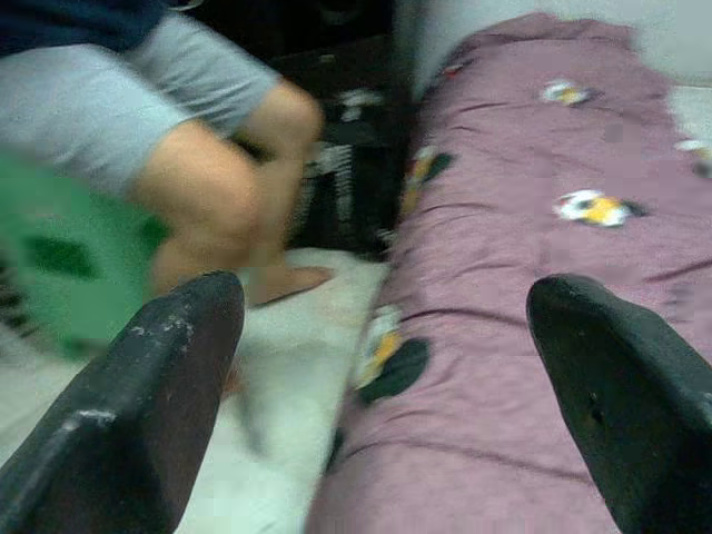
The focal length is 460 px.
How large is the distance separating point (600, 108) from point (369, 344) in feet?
2.635

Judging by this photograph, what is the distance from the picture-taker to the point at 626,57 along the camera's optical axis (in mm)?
1137

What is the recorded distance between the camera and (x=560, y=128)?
0.935m

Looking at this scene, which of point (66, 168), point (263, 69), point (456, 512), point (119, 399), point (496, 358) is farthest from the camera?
point (263, 69)

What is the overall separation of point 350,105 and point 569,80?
0.531m

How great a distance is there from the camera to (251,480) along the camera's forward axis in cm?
84.8

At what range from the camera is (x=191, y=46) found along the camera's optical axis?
775 mm

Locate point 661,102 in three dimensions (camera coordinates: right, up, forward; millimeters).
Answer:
(689, 376, 1033)

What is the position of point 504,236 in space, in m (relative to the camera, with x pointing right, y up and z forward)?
(0.210, 0.044, 0.660)

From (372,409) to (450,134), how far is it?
66.0 cm

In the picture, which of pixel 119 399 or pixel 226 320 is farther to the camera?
pixel 226 320

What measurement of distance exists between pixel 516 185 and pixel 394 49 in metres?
0.477

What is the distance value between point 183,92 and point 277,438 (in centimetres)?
67.4

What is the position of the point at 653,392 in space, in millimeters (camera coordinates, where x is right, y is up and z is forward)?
(40, -17, 62)

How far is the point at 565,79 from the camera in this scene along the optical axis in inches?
42.94

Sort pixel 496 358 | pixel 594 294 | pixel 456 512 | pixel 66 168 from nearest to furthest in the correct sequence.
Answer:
pixel 594 294 → pixel 456 512 → pixel 496 358 → pixel 66 168

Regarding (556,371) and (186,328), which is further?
(556,371)

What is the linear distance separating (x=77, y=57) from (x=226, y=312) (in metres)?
0.641

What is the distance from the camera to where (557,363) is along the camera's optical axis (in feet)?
0.298

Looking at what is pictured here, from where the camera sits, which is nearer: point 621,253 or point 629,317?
point 629,317

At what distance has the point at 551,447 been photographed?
1.325 feet

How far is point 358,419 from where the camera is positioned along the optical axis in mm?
488

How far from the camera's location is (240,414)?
0.948 m
